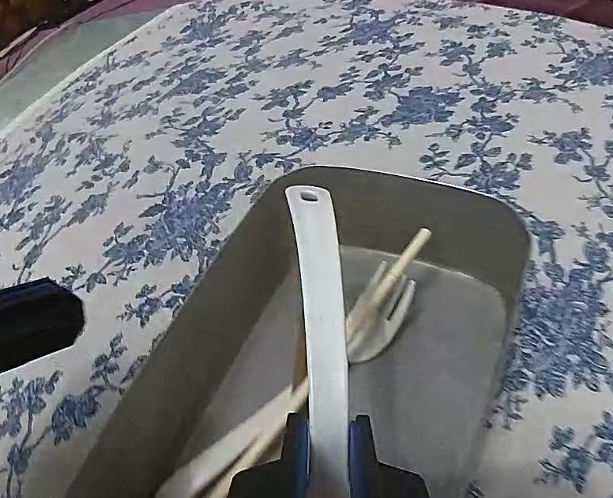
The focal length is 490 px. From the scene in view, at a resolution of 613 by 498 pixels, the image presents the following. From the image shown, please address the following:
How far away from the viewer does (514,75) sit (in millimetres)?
380

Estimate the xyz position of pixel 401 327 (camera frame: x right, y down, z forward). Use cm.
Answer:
(4.5, 3.7, 22.3)

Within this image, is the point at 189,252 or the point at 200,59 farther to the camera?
the point at 200,59

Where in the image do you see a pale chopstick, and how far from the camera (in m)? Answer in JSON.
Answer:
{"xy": [402, 263], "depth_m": 0.208}

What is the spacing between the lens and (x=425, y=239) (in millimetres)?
214

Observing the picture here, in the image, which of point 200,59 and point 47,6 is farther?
point 47,6

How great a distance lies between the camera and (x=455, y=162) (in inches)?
12.03

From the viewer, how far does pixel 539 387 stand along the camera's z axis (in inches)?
7.53

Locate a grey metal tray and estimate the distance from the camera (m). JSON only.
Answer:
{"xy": [489, 229], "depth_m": 0.207}

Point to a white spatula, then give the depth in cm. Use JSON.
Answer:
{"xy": [321, 323], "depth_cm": 12.4}

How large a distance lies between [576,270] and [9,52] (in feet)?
5.338

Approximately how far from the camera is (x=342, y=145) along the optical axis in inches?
13.28

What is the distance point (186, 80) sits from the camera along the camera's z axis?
46.2 cm

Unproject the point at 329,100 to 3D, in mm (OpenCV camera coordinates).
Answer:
(18, -121, 384)

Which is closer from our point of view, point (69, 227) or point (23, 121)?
point (69, 227)

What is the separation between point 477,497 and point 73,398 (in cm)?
20.6

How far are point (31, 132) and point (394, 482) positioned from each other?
0.549 m

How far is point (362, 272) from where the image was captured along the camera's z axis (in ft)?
0.816

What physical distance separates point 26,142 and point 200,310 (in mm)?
400

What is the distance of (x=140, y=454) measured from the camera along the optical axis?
172mm
